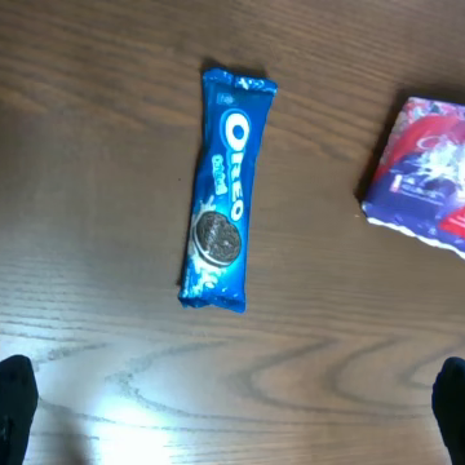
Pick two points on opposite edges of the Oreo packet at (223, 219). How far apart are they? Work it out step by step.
True size ≈ 19.4 cm
Edge pixels: (214, 305), (240, 76)
Size in pixels = √((240 - 214)² + (305 - 76)²) = 230 px
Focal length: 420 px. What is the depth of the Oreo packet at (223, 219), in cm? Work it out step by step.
Depth = focal length · true size / size in pixels = 420 · 19.4 / 230 = 35.4 cm
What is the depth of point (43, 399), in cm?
34.1
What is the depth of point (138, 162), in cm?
34.7
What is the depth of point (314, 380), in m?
0.423
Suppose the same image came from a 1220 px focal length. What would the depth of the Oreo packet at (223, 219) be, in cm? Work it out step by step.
Depth = focal length · true size / size in pixels = 1220 · 19.4 / 230 = 102.9 cm
